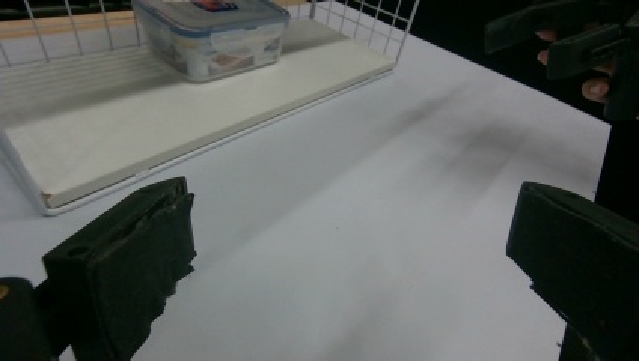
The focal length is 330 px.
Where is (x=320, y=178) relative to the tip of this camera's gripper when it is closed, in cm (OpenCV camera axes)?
(-0.9, -0.9, 14.2)

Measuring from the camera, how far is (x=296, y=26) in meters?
0.446

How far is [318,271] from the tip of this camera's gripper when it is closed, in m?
0.094

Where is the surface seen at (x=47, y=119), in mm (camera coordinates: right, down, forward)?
(-187, -42, 223)

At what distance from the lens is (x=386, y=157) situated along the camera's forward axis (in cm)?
29.2

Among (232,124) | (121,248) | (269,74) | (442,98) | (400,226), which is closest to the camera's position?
(121,248)

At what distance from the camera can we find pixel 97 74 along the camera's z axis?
27.3 cm

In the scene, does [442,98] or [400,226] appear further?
[442,98]

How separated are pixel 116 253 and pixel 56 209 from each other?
0.171 metres

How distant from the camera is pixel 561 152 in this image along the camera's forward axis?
36.0 centimetres

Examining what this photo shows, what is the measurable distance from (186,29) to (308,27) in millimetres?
234

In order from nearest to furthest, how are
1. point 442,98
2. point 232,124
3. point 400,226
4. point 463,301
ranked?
point 463,301, point 400,226, point 232,124, point 442,98

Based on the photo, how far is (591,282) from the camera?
0.221ft

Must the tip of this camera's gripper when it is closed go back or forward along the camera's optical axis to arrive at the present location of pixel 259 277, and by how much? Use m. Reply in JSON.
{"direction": "forward", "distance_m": 0.071}

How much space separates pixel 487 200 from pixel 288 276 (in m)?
0.185

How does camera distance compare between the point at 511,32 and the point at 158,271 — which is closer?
the point at 158,271

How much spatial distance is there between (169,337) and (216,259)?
0.046m

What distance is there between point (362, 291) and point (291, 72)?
24.2 centimetres

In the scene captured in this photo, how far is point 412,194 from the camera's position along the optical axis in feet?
0.857

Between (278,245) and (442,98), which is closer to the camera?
(278,245)

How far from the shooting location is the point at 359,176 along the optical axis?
0.265 m

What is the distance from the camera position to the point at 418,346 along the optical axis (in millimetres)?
173

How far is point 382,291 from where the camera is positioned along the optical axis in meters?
0.193

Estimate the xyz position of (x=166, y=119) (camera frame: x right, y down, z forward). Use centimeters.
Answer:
(-11.7, -4.7, 24.8)

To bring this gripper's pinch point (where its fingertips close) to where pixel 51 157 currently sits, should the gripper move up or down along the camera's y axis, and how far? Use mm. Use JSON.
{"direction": "up", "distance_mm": 22}

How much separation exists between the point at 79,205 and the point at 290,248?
0.129 meters

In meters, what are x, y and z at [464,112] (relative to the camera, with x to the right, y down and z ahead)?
(0.173, -0.082, 0.389)
